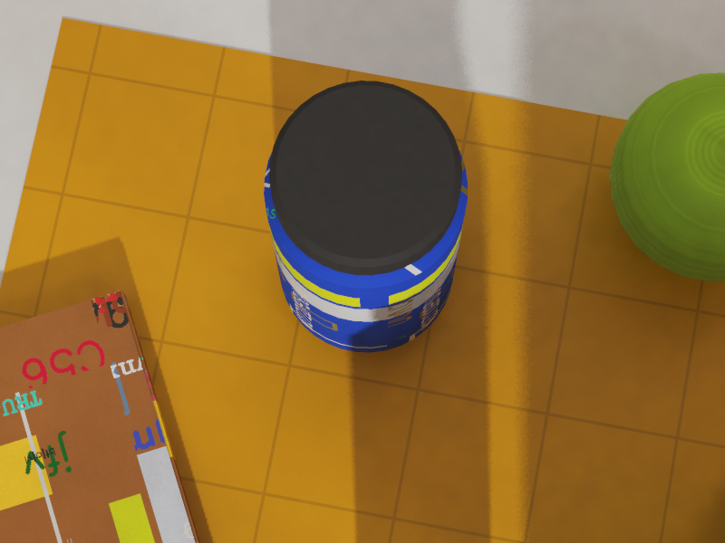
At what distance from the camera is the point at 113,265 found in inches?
29.02

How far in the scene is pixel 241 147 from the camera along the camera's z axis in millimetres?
746

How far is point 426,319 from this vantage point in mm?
706

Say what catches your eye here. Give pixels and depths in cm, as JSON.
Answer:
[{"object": "jar", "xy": [365, 214], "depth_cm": 60.1}]

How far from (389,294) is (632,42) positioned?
0.577 ft

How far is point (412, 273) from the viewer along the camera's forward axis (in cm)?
61.7

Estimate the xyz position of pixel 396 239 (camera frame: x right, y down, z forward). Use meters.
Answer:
(0.010, -0.009, 0.600)

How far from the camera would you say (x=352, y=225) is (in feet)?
1.971

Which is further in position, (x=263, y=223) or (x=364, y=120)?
(x=263, y=223)

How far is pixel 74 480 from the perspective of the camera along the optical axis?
0.710m

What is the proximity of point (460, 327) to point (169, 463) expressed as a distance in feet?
0.363

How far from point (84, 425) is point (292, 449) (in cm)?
7.1

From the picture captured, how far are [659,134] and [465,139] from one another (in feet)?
0.278

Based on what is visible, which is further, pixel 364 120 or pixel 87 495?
pixel 87 495

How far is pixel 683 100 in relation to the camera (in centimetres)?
69.0

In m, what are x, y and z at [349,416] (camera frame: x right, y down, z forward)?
(-0.004, 0.050, 0.726)

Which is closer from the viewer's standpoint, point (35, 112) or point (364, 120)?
point (364, 120)

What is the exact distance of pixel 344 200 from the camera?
602mm
